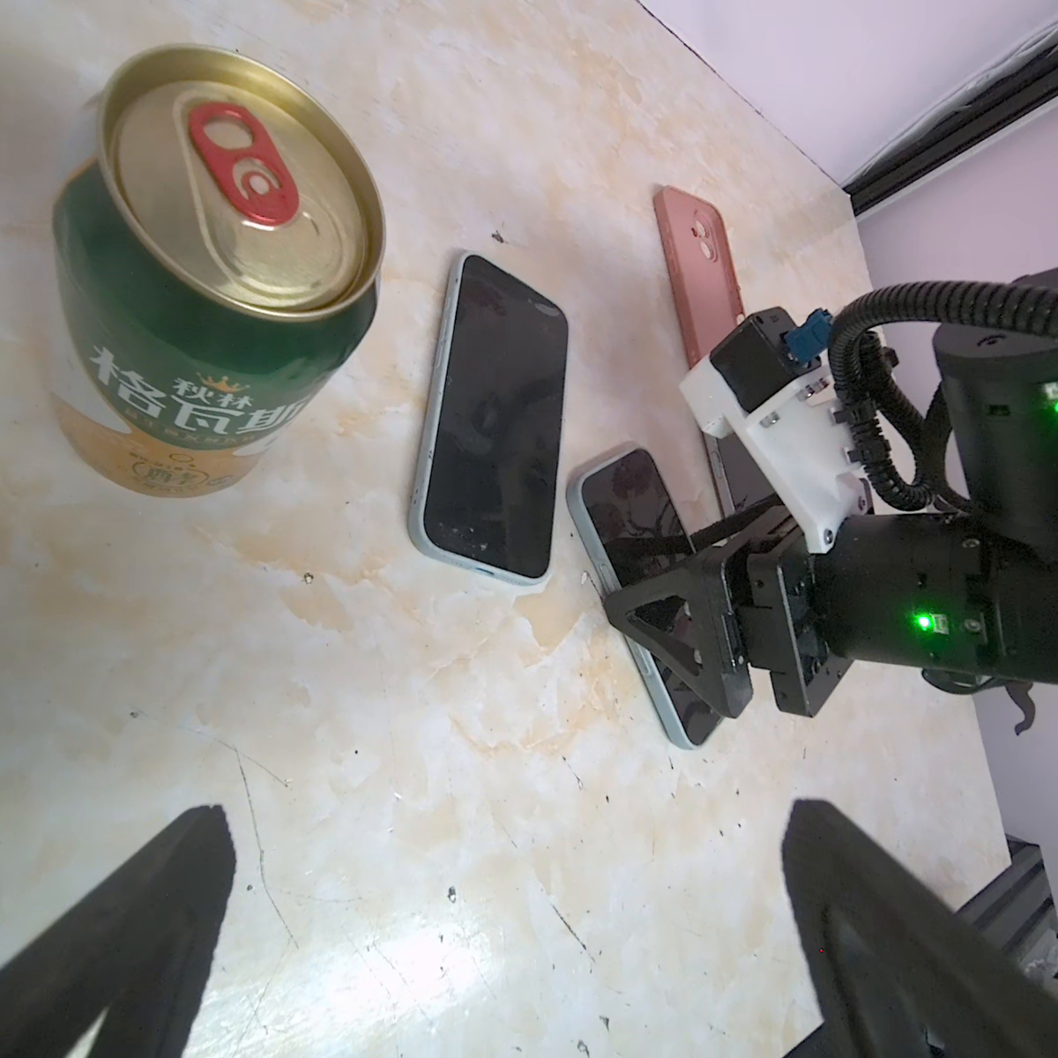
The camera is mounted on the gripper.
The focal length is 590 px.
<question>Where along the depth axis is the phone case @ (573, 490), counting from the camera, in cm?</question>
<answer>31.2 cm or so.</answer>
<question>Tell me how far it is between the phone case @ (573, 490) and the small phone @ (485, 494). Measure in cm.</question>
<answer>They're about 6.3 cm apart.</answer>
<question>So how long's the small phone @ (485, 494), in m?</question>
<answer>Probably 0.148 m.</answer>
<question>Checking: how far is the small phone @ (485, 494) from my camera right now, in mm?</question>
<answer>Roughly 268 mm from the viewpoint.</answer>
